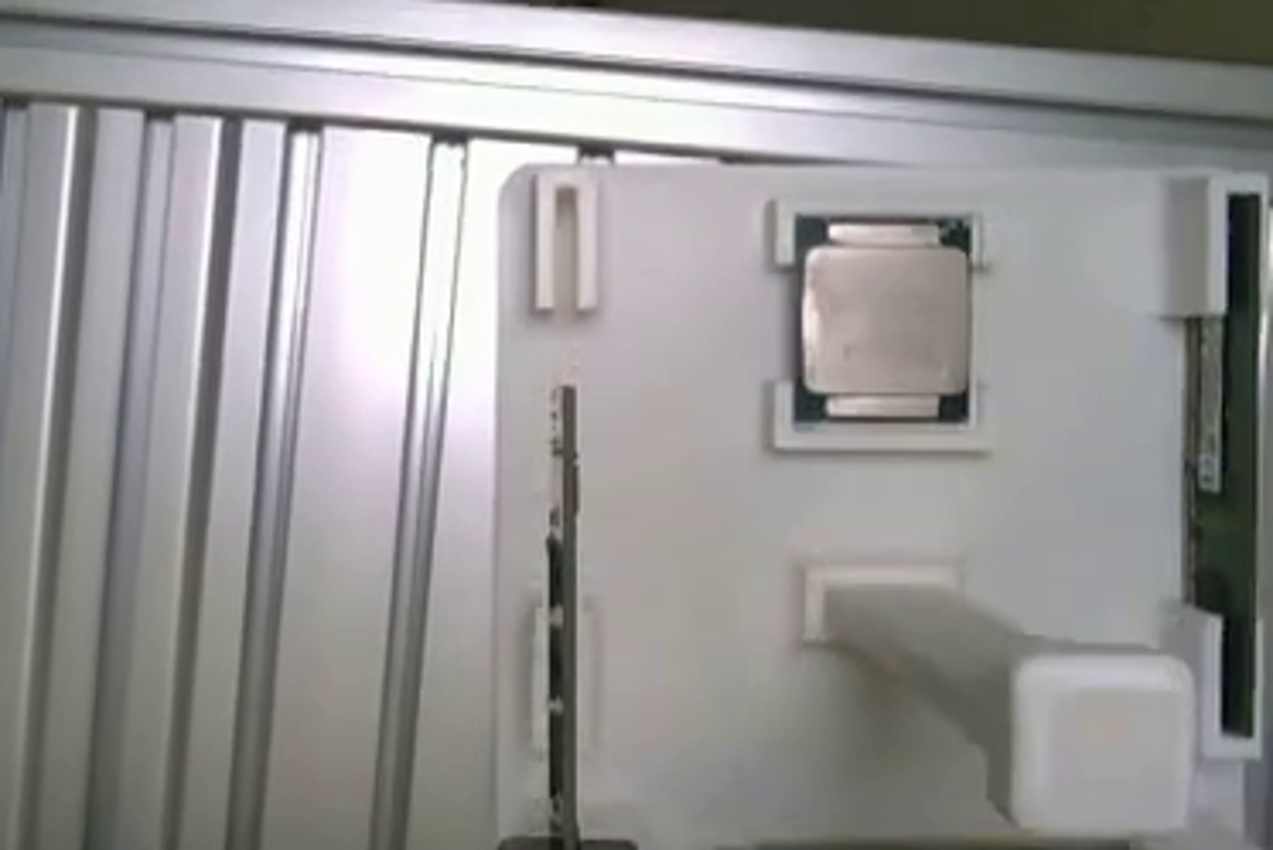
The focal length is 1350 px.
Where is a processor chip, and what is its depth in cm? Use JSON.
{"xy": [889, 285], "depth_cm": 34.2}
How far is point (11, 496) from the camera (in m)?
0.37
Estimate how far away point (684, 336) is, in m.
0.36
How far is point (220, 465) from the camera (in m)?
0.36
